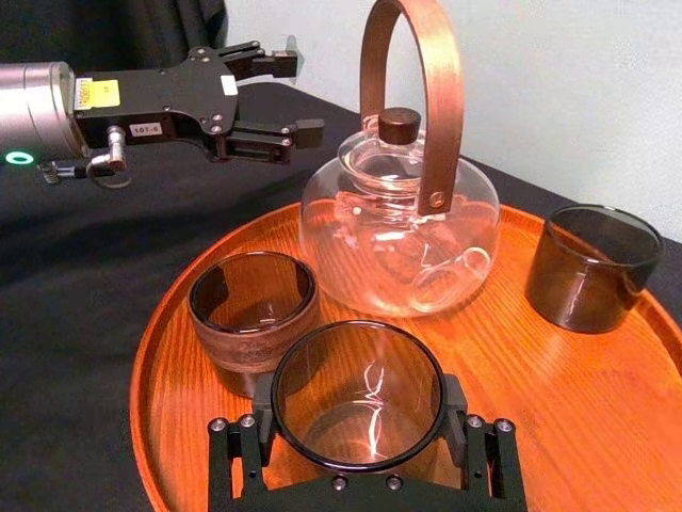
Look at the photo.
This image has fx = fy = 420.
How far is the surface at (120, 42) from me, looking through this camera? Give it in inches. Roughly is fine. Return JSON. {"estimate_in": 34}
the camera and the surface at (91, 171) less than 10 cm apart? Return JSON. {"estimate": false}
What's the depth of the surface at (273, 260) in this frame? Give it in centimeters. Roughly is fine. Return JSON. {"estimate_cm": 26}
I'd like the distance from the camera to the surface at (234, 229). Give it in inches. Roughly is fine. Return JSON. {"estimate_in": 15}
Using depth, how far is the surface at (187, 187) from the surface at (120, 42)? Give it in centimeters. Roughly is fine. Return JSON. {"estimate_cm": 61}
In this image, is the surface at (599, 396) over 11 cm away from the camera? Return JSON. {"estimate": true}
